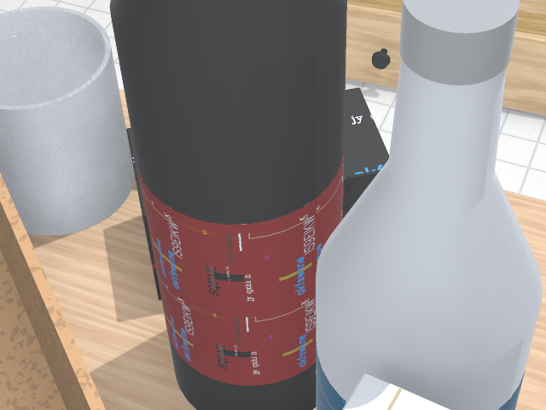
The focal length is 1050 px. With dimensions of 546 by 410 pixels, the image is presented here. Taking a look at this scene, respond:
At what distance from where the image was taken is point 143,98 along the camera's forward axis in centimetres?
38.8

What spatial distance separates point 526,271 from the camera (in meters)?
0.337

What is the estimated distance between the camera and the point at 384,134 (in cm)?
155.5

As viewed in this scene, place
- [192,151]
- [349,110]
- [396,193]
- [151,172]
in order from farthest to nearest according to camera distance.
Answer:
[349,110], [151,172], [192,151], [396,193]

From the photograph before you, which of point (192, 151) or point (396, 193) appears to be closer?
point (396, 193)

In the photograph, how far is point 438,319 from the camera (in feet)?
1.060

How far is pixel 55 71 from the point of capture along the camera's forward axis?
645mm

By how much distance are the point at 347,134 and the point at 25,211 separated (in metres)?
0.193

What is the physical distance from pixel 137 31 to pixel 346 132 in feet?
0.732

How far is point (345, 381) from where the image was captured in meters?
0.358

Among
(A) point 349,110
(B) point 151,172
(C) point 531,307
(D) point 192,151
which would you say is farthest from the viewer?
(A) point 349,110

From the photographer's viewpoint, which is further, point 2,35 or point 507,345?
point 2,35

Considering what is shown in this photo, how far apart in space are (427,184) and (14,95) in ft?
1.327

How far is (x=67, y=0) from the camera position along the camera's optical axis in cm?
180.8

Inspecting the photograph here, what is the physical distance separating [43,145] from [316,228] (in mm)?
199

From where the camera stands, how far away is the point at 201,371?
1.658 feet

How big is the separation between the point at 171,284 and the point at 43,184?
15.6 centimetres

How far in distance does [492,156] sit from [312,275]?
16.9 cm

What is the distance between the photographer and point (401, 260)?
31.9 centimetres

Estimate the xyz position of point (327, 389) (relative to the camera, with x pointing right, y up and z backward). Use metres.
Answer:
(0.019, -0.066, -0.378)

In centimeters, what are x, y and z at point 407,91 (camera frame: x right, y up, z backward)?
(3.7, 3.1, -28.7)

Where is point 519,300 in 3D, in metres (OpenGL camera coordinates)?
(0.078, -0.030, -0.334)

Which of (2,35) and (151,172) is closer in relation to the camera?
(151,172)
